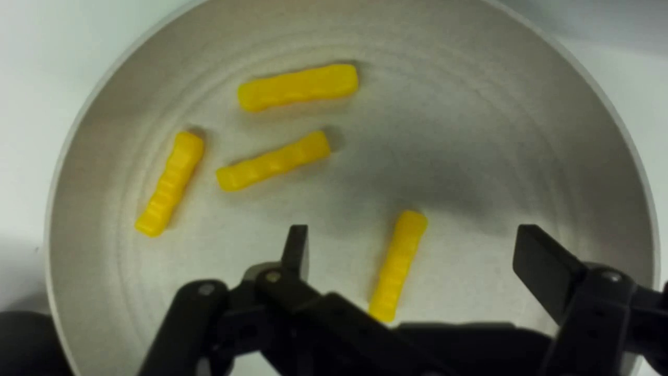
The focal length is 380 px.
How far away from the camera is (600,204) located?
0.514 ft

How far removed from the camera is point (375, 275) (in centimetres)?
18.6

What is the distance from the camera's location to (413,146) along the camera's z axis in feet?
0.571

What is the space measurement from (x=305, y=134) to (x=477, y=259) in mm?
100

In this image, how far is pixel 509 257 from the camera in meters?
0.179

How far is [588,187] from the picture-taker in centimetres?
15.8

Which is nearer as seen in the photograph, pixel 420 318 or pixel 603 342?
pixel 603 342

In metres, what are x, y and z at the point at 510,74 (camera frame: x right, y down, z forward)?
(0.070, -0.046, 0.154)

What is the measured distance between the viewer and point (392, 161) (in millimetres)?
176

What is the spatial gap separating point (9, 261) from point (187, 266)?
101 mm

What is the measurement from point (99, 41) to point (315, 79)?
10.8cm

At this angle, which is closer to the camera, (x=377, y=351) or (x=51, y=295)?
(x=377, y=351)

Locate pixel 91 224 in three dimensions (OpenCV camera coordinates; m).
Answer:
(-0.112, 0.016, 0.175)

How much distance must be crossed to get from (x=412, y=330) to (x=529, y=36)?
0.369ft

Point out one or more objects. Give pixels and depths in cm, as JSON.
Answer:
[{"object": "plate", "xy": [459, 115], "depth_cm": 16.9}]

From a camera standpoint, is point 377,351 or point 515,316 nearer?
point 377,351

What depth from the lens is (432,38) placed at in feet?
0.511

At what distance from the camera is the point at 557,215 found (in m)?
0.171
